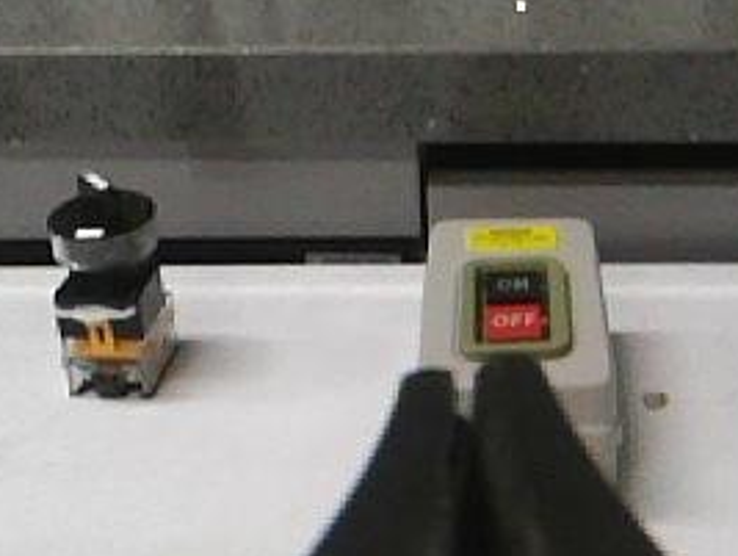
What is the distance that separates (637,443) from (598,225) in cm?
12.5

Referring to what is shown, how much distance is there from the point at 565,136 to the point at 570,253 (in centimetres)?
7.4

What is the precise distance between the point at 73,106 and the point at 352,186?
0.112 meters

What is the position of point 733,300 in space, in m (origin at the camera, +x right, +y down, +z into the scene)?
(0.138, 0.009, 0.515)

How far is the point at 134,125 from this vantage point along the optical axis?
1.715 feet

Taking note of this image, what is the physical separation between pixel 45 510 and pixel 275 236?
163mm

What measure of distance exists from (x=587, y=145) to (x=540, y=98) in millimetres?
34

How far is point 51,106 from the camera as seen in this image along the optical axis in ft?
1.709

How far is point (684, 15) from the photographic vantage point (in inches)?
20.44

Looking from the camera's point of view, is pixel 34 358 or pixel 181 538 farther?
pixel 34 358

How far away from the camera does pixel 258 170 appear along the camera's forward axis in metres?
0.543

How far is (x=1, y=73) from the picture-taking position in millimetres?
516

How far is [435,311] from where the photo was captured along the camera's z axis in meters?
0.429

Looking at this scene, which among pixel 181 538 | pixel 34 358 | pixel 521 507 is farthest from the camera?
pixel 34 358

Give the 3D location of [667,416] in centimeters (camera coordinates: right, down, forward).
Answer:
(9.9, 4.5, 45.6)

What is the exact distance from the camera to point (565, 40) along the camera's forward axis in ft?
1.641

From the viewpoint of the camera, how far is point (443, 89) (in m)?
0.504

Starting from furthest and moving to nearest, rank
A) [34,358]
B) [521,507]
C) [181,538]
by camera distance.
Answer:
[34,358]
[181,538]
[521,507]

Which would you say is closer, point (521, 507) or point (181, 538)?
point (521, 507)

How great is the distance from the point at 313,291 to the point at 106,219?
0.343 feet

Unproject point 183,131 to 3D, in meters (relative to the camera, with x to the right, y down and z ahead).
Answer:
(-0.071, -0.056, 0.523)

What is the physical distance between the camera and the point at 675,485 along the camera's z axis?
426mm
